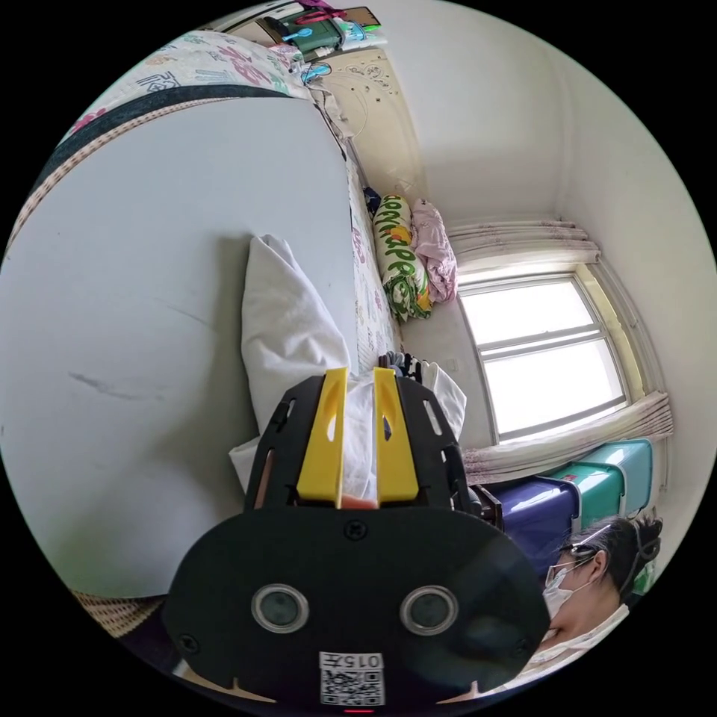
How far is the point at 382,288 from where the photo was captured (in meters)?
1.62

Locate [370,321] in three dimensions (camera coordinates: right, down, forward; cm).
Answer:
(3.8, -18.7, 84.8)

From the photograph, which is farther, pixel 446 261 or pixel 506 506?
pixel 446 261

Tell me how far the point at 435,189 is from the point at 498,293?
1607 millimetres

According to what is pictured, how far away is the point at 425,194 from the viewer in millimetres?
2117

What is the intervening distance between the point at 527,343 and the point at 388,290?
1698 millimetres

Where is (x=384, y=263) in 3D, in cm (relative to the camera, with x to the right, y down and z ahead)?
(18.2, -83.3, 156.2)

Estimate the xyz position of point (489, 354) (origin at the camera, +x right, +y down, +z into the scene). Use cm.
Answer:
(140.2, -14.0, 205.0)

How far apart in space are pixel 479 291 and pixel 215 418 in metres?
2.95

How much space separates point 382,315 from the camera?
1.29 metres

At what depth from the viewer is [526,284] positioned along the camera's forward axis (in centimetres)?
216.9

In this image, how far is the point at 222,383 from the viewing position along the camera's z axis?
0.544 feet

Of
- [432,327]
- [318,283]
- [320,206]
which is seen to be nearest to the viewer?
[318,283]

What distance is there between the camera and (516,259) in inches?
74.87

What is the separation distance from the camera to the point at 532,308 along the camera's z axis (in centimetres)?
205.7

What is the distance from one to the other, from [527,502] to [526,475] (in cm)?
38.2

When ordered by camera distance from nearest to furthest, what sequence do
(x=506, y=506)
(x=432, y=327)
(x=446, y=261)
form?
(x=506, y=506) < (x=446, y=261) < (x=432, y=327)

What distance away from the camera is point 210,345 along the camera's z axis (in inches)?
6.24

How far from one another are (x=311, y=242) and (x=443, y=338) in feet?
6.09

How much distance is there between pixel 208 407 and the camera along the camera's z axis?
0.15m

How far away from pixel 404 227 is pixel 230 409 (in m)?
2.08

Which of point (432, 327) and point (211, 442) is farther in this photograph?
point (432, 327)

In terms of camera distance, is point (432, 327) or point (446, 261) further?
point (432, 327)
